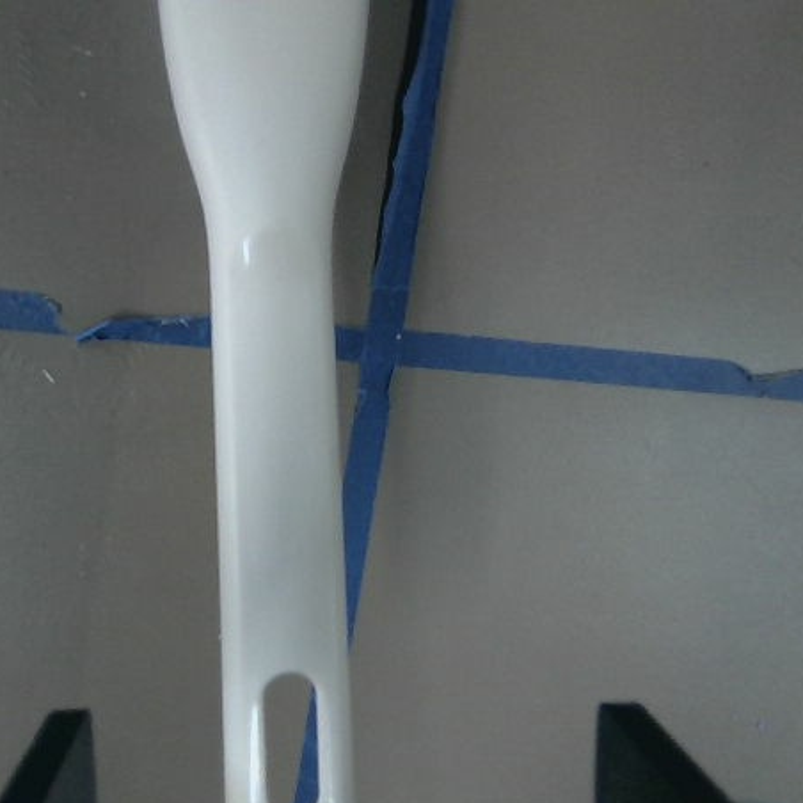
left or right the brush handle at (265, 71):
left
